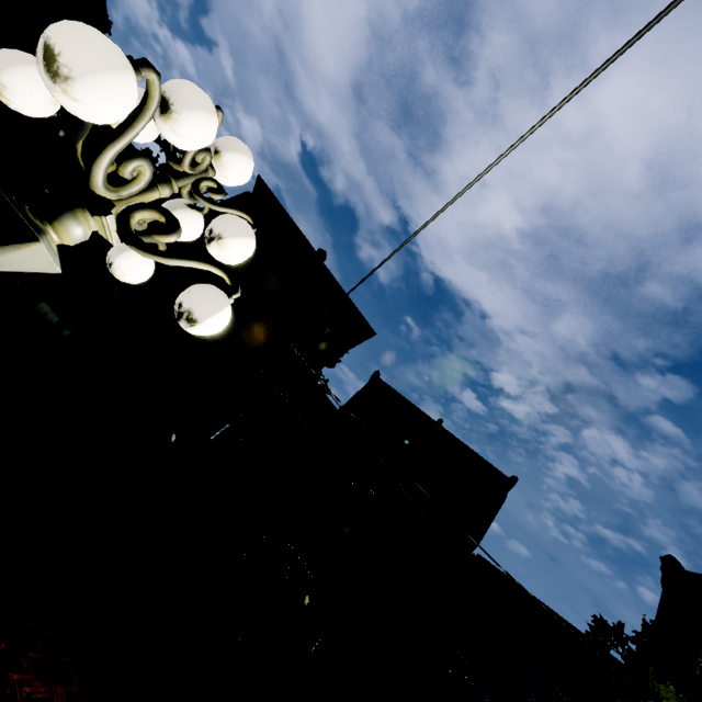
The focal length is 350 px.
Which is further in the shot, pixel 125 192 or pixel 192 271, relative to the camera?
pixel 192 271

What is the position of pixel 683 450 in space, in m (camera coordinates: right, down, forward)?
(73.92, 22.04, 77.94)

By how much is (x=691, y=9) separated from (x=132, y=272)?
13163cm

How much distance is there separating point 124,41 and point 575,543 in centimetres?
14955

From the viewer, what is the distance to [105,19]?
44.7ft

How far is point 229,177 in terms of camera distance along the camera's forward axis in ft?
6.18

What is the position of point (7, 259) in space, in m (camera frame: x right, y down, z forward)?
(-1.34, -0.36, 1.37)

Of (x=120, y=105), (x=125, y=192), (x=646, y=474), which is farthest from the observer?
(x=646, y=474)

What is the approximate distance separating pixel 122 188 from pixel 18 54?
0.67 metres

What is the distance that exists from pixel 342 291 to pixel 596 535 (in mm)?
89583

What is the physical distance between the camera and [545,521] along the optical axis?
79.9 metres

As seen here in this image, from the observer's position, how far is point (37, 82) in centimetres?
152

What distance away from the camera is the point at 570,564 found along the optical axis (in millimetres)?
75938

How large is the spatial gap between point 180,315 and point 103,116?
747mm

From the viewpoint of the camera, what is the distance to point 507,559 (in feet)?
255

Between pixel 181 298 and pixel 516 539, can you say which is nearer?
pixel 181 298

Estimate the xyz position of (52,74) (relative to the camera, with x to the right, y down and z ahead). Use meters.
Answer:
(-0.84, -0.78, 0.99)

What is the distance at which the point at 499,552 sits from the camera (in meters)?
78.5

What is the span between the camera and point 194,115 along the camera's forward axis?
1.38 meters

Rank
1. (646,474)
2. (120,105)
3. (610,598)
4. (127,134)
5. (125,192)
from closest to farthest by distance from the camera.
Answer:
(120,105)
(127,134)
(125,192)
(610,598)
(646,474)

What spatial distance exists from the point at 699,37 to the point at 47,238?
13065 cm

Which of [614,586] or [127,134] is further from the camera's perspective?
[614,586]

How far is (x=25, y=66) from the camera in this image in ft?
4.88
